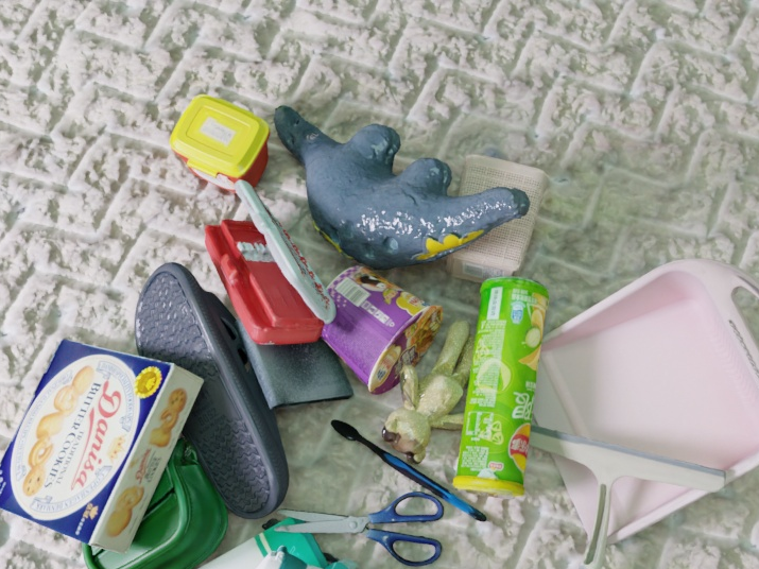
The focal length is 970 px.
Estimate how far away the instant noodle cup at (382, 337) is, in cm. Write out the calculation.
Edge pixels: (328, 286), (433, 341)
Actual size across the line of sight ≈ 12.1 cm
Size in pixels = √((433 - 328)² + (341 - 286)²) = 119 px
Depth = focal length × actual size / size in pixels = 970 × 12.1 / 119 = 98.6 cm
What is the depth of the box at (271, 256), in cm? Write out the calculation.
Edge pixels: (234, 183), (331, 322)
Actual size across the line of sight ≈ 16.8 cm
Size in pixels = √((331 - 234)² + (322 - 183)²) = 169 px
Depth = focal length × actual size / size in pixels = 970 × 16.8 / 169 = 96.4 cm
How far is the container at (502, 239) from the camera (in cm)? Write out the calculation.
Edge pixels: (506, 160), (479, 282)
Actual size across the line of sight ≈ 13.3 cm
Size in pixels = √((506 - 479)² + (282 - 160)²) = 125 px
Depth = focal length × actual size / size in pixels = 970 × 13.3 / 125 = 103.2 cm
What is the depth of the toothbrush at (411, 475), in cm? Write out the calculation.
Edge pixels: (331, 421), (483, 521)
Actual size across the line of sight ≈ 18.7 cm
Size in pixels = √((483 - 331)² + (521 - 421)²) = 182 px
Depth = focal length × actual size / size in pixels = 970 × 18.7 / 182 = 99.7 cm
